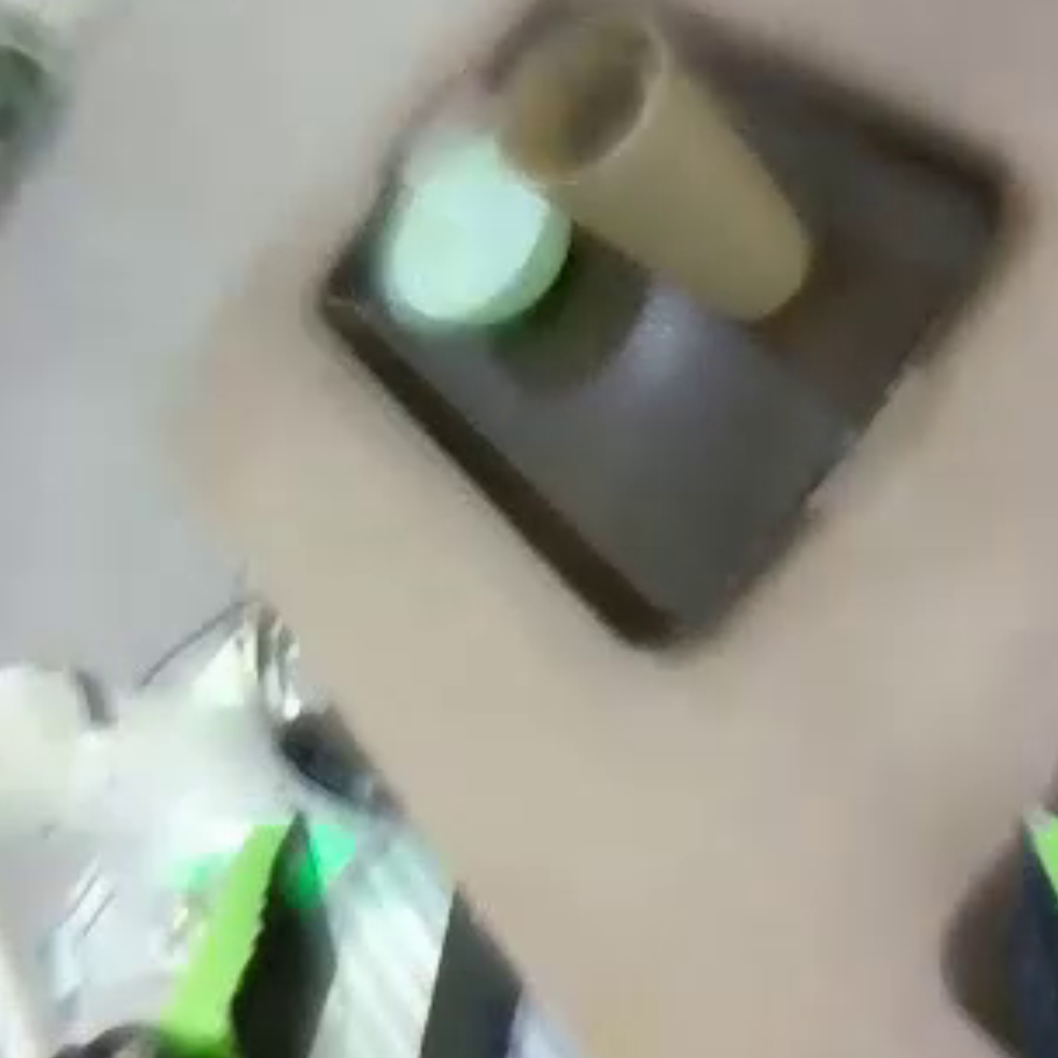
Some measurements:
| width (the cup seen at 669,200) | 74 millimetres |
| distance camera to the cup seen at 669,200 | 516 millimetres |
